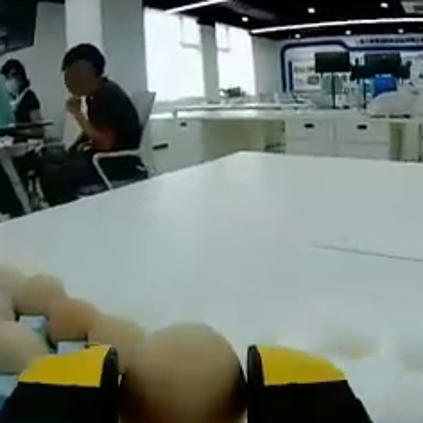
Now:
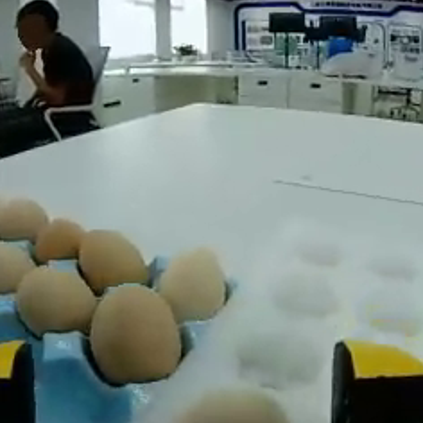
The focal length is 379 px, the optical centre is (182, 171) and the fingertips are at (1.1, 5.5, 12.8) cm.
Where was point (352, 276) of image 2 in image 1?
[378, 366]
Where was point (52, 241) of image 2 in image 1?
[64, 322]
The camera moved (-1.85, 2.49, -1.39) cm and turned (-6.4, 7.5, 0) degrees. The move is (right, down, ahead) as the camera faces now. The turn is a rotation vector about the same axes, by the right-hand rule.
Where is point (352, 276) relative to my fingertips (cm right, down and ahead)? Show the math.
Same point in image 1: (378, 366)
Lens distortion: too large to triangulate
Estimated depth ≈ 20.2 cm
Right of the camera ≈ 10.0 cm
Down from the camera ≈ 6.2 cm
Offset = (right, down, depth) - fingertips = (10.0, 6.2, 20.2) - (1.1, 5.5, 12.8) = (8.9, 0.7, 7.4) cm
If I closed now, would that point be between the fingertips? no
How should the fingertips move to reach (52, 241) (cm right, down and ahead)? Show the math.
Same point in image 1: (64, 322)
Lens distortion: too large to triangulate
Estimated depth ≈ 22.4 cm
Right of the camera ≈ -8.1 cm
Down from the camera ≈ 4.3 cm
Offset = (right, down, depth) - fingertips = (-8.1, 4.3, 22.4) - (1.1, 5.5, 12.8) = (-9.2, -1.2, 9.6) cm
If I closed now, would that point be between the fingertips? no
